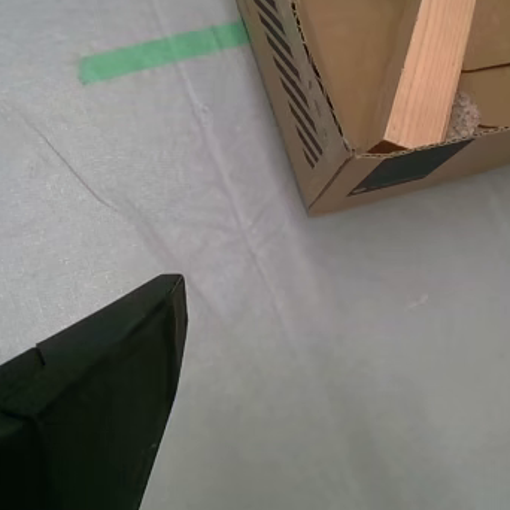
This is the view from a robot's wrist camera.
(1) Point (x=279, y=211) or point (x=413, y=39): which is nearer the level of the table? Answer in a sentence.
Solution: Of point (x=279, y=211) and point (x=413, y=39), point (x=279, y=211) is lower.
